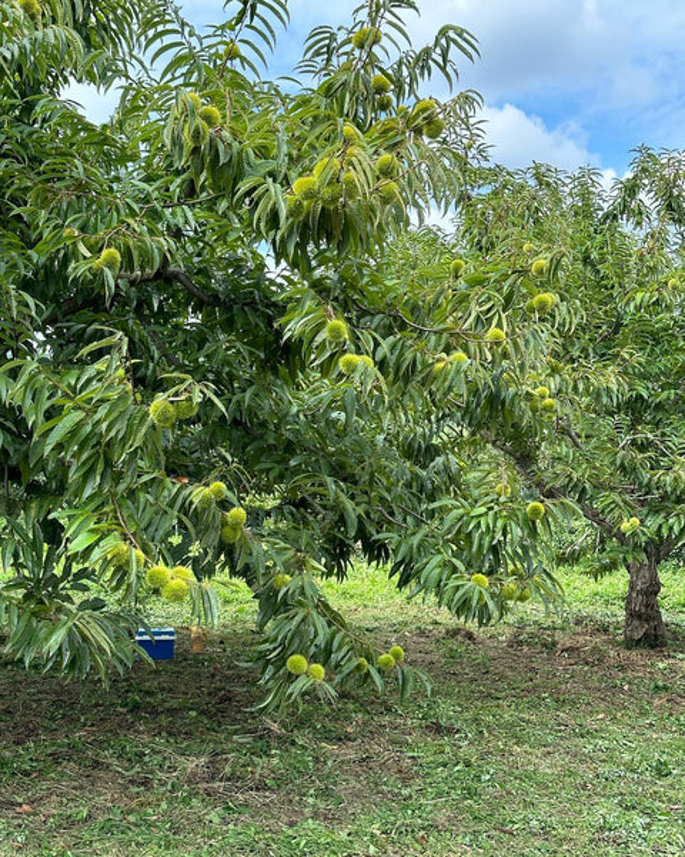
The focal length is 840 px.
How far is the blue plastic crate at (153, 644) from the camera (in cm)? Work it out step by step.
Opposite edges: (135, 638), (176, 638)
True span ≈ 27.5 cm
Span in the image = 176 - 135 = 41 px
Depth = focal length · true span / span in the image = 840 · 27.5 / 41 = 563.4 cm
